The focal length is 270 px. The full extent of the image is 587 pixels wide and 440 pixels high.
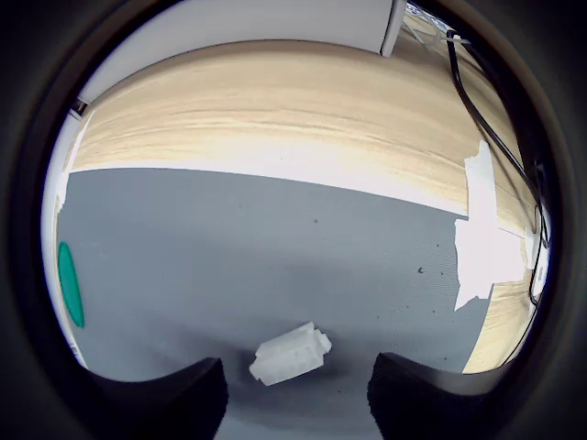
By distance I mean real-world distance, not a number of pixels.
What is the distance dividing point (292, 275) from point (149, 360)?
103mm

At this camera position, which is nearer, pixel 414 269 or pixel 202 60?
pixel 414 269

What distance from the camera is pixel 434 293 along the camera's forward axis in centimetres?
9.4

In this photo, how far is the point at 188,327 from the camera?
0.328ft

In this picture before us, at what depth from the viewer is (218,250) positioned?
10.3 cm

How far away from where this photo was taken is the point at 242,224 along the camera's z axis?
0.340 feet

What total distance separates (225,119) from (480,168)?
0.454ft

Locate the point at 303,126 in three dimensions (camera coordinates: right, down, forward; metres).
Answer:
(0.003, -0.044, 0.108)

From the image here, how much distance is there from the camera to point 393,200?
0.329 feet

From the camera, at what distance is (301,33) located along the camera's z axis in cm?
10.5

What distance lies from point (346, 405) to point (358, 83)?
6.40 inches

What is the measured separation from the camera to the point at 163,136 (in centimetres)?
11.3

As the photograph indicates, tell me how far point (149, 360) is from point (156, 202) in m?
0.092

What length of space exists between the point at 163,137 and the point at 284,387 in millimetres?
140

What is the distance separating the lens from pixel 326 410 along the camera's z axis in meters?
0.091

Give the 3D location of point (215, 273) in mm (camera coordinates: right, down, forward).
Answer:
(-33, 19, 102)

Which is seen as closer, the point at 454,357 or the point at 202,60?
the point at 454,357

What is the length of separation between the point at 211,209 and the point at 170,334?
2.58 inches

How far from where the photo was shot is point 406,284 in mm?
96

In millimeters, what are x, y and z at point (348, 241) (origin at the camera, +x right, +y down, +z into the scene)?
(20, 5, 100)
